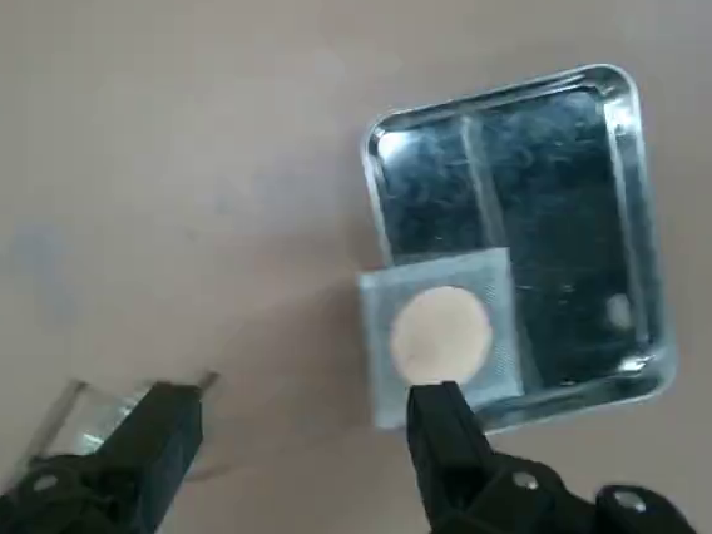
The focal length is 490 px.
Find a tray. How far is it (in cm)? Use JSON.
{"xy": [500, 95], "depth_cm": 36.7}
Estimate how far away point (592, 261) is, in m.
0.388
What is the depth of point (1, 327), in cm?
39.3
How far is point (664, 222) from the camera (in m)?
0.386
